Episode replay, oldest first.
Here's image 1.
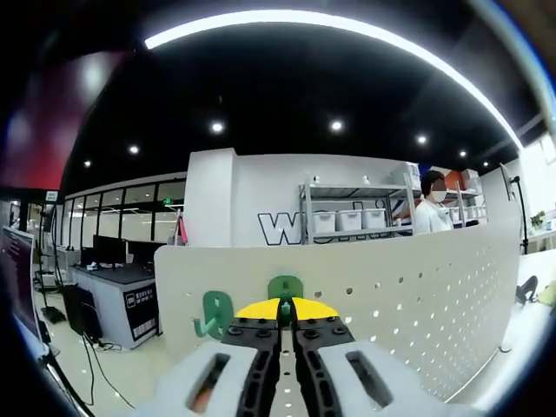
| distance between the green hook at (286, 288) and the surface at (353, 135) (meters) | 3.24 |
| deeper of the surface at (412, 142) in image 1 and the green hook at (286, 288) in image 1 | surface at (412, 142) in image 1 |
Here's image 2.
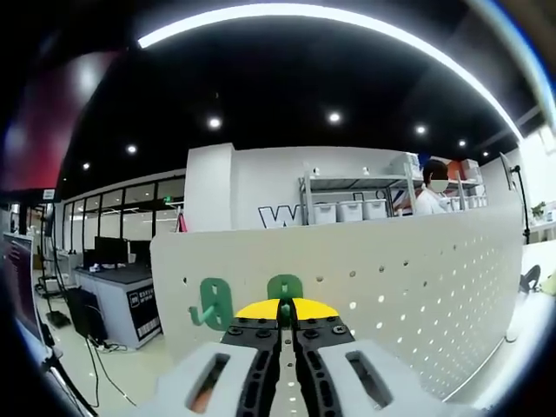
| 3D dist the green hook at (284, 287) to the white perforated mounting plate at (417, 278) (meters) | 0.12 |
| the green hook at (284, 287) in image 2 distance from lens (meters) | 0.12 |
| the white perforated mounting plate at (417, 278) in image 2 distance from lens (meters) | 0.12 |
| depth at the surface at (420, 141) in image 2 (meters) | 2.79 |
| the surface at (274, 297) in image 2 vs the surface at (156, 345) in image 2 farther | surface at (156, 345) in image 2 |
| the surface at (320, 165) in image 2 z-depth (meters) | 2.75 |
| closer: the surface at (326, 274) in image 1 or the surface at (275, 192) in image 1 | surface at (326, 274) in image 1 |
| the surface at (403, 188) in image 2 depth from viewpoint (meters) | 2.63 |
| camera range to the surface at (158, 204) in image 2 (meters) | 3.06 |
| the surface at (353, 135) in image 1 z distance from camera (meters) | 2.80 |
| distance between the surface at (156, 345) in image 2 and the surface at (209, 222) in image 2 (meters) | 1.69 |
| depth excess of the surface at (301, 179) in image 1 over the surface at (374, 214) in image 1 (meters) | 0.72 |
